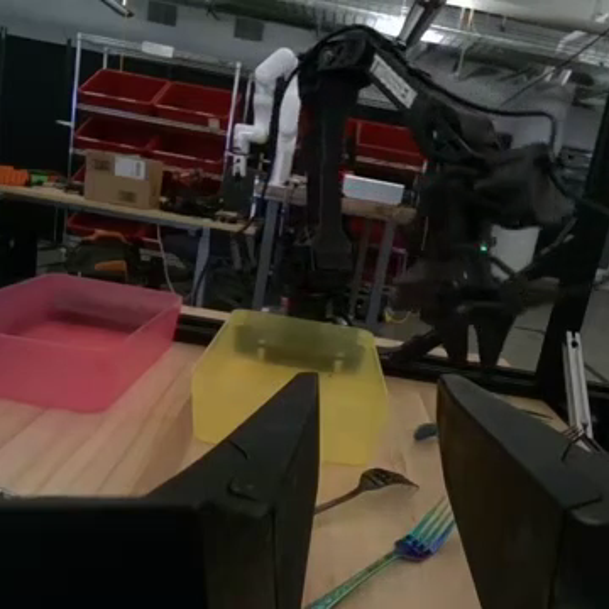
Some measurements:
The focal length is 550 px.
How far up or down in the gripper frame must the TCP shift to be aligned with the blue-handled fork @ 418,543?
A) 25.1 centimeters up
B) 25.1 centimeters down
B) 25.1 centimeters down
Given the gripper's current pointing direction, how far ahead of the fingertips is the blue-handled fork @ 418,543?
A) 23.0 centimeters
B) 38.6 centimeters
A) 23.0 centimeters
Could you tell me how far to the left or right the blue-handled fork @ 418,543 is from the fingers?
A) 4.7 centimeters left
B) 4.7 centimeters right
B) 4.7 centimeters right
